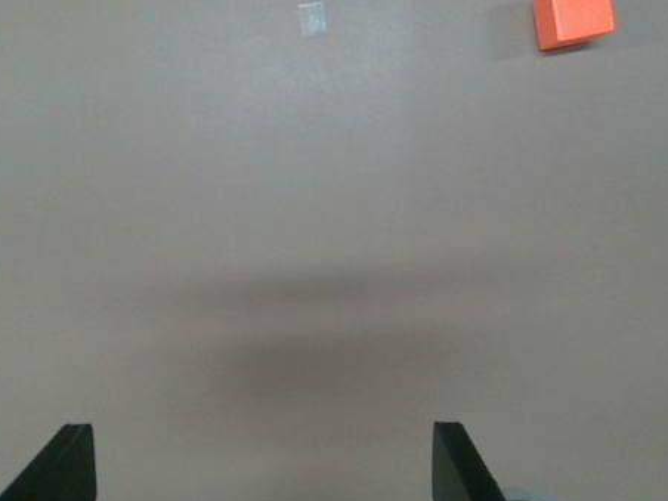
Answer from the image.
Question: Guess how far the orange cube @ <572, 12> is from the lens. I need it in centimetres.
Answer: Around 50 cm.

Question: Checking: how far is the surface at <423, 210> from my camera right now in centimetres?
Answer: Around 58 cm.

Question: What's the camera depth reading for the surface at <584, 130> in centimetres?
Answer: Around 57 cm.

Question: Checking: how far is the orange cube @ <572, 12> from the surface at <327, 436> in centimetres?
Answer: Around 48 cm.

